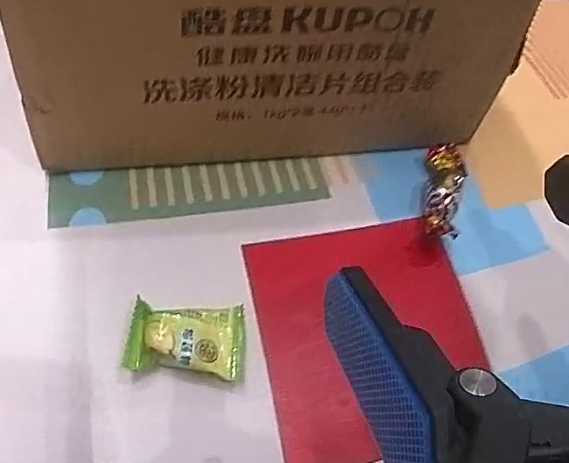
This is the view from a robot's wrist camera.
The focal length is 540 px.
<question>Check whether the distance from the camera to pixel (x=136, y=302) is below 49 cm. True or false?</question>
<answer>True</answer>
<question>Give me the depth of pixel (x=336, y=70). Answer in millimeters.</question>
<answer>220 mm</answer>
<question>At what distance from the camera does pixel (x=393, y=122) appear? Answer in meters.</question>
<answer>0.261 m</answer>
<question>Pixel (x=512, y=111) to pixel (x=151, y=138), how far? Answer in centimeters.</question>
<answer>22.7 cm</answer>
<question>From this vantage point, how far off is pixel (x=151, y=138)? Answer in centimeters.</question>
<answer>23.4 cm</answer>
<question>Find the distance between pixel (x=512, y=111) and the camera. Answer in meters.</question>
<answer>0.319 m</answer>
